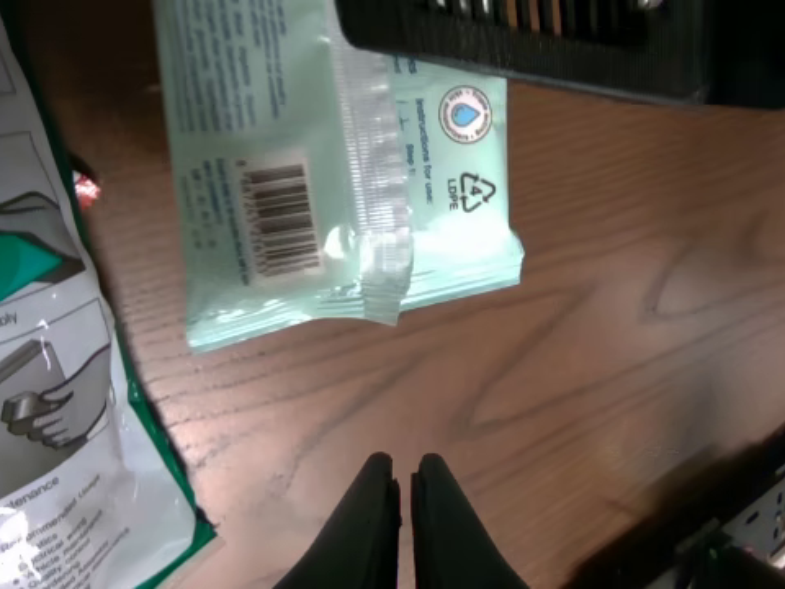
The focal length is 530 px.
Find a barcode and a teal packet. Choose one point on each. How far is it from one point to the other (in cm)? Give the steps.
Barcode: pixel (277, 206), depth ≈ 11.4 cm
Teal packet: pixel (282, 112), depth ≈ 10.8 cm
Gap in the image plane ≈ 1.9 cm
Depth gap = 11.4 - 10.8 = 0.6 cm
Distance = sqrt(gap in the image plane^2 + depth gap^2) = sqrt(1.9^2 + 0.6^2) = 2.0 cm
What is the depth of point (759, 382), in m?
0.403
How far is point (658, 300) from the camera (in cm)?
31.5
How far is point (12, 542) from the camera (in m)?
0.144
